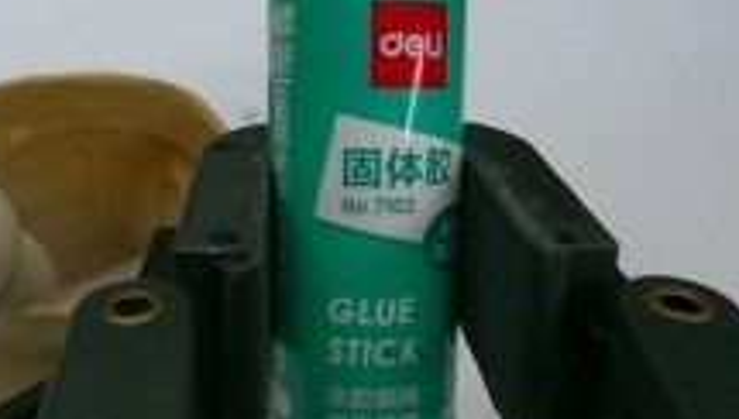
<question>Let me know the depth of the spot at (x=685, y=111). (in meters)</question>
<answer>0.350 m</answer>
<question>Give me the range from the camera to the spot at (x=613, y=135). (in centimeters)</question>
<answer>32.7 cm</answer>
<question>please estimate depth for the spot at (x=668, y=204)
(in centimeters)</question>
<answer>30.8 cm</answer>
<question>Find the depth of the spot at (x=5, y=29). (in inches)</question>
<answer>11.2 in</answer>
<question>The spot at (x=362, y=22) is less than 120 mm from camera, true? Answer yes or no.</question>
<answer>yes</answer>
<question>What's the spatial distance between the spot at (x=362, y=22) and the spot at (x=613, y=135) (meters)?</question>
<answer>0.276 m</answer>
